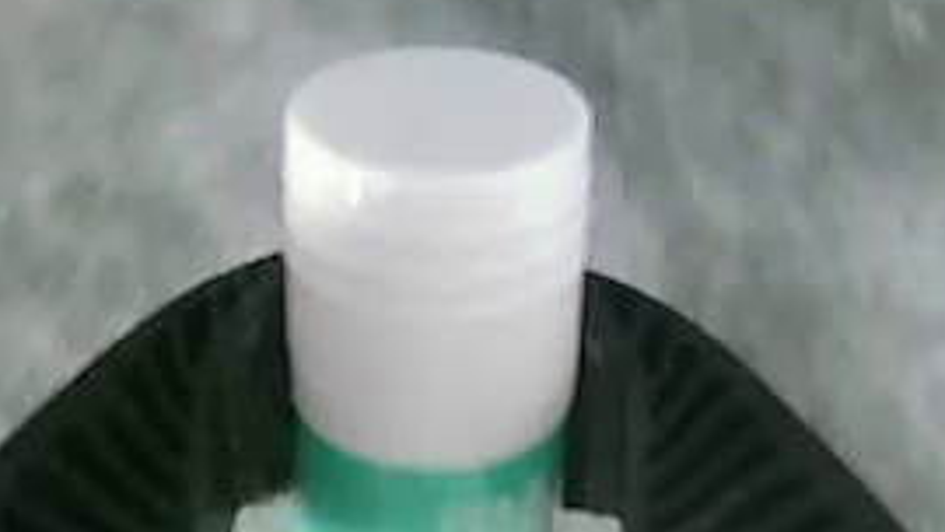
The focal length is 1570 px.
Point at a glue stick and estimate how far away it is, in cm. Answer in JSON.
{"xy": [453, 495], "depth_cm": 11.4}
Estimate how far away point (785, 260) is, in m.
0.148
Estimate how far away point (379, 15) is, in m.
0.134
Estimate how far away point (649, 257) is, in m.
0.149
